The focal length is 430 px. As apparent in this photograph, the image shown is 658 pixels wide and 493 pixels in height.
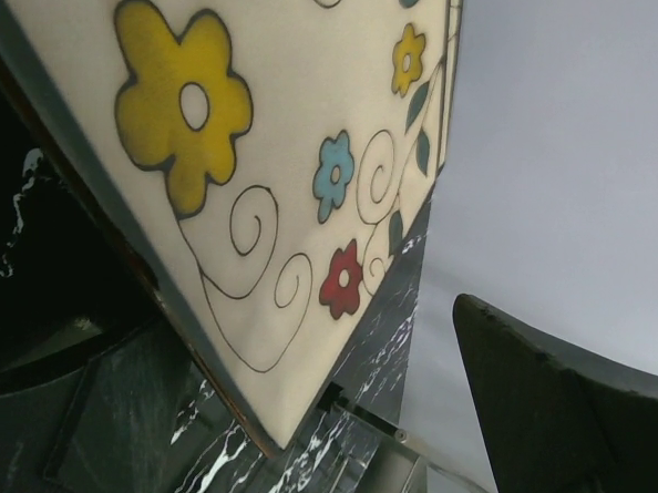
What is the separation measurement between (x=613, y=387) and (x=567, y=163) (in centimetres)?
28.9

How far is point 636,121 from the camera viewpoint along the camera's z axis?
27.7cm

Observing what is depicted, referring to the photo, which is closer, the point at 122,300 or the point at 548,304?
the point at 122,300

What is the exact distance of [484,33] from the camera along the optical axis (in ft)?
1.010

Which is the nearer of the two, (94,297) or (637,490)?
(637,490)

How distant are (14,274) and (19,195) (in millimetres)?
22

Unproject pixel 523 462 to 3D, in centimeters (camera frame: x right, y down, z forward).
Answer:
(4.4, 4.9, 9.7)

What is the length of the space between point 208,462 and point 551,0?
345 millimetres

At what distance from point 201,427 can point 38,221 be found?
13.3 cm

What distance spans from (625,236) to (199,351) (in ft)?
1.056

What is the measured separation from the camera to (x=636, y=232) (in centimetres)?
30.8

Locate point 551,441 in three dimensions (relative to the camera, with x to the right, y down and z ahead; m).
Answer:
(0.044, 0.039, 0.085)

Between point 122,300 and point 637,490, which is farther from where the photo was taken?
point 122,300

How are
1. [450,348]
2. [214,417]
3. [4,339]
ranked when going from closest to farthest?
[4,339]
[214,417]
[450,348]

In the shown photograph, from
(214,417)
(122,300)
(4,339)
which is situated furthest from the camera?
(214,417)

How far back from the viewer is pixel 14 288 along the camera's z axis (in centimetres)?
11.6

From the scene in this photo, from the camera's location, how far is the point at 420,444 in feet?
1.021

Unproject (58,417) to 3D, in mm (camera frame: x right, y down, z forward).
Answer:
(-45, 28, 71)

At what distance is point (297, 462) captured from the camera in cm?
32.9

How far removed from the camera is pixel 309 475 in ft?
1.178

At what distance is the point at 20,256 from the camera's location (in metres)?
0.115

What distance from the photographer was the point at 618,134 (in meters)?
0.287

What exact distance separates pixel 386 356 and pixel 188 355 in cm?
33.1
